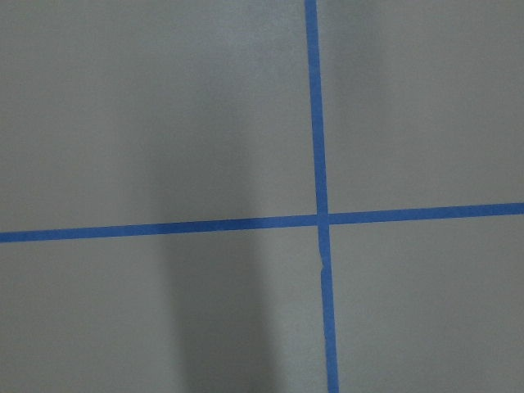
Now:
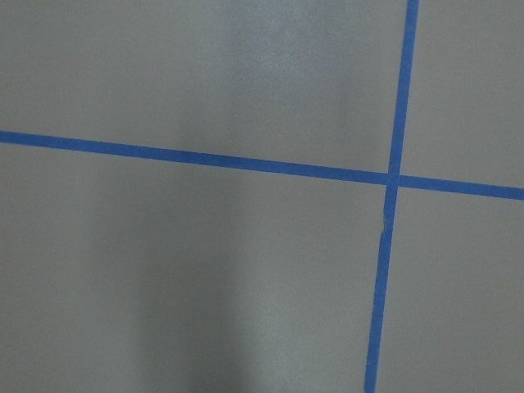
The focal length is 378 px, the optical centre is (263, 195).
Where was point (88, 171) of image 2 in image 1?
[50, 257]
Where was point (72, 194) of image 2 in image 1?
[41, 279]
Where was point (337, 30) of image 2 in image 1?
[245, 88]
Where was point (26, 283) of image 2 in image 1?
[19, 360]
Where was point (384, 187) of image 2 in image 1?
[316, 227]
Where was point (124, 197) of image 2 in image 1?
[84, 275]
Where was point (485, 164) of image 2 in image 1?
[411, 189]
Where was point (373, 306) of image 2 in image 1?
[325, 339]
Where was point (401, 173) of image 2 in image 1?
[329, 211]
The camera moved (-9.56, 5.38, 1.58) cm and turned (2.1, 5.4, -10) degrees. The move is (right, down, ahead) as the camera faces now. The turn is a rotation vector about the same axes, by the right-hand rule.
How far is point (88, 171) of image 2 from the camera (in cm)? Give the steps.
In image 1: (50, 257)
Lens distortion: small
Without the rotation = (50, 257) rotated by (-2.1, -5.4, 10) degrees = (-10, 232)
Parallax in x = -10 - 88 = -98 px
Pixels from centre = -10 - 263 = -273 px
Depth = (focal length * move right - pixels from centre * move ahead) / parallax = (378 * (-9.56) - (-273) * 1.58) / (-98) = (-3613.68 - (-431.34)) / (-98) = -3182.34 / (-98) = 32.5 cm
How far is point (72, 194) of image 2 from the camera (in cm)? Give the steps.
In image 1: (41, 279)
Lens distortion: small
Without the rotation = (41, 279) rotated by (-2.1, -5.4, 10) degrees = (-25, 253)
Parallax in x = -25 - 72 = -97 px
Pixels from centre = -25 - 263 = -288 px
Depth = (focal length * move right - pixels from centre * move ahead) / parallax = (378 * (-9.56) - (-288) * 1.58) / (-97) = (-3613.68 - (-455.04)) / (-97) = -3158.64 / (-97) = 32.6 cm
